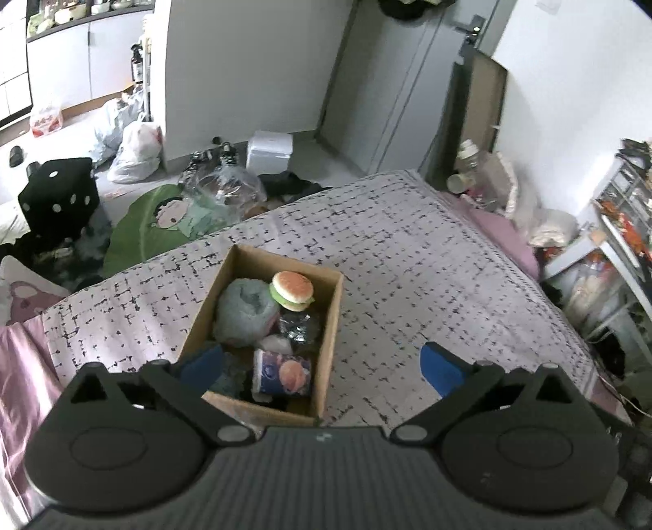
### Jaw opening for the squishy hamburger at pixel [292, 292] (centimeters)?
5.6 centimeters, roughly.

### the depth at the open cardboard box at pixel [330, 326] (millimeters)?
That's 349 millimeters.

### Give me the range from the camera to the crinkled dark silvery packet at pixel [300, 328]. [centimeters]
36.6 centimeters from the camera.

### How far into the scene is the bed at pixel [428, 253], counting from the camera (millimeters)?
The depth is 585 millimeters.

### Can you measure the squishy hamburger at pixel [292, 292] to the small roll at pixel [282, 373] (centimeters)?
My estimate is 9.6 centimeters.

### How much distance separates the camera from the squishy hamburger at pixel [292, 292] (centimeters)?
Roughly 35.8 centimeters from the viewpoint.

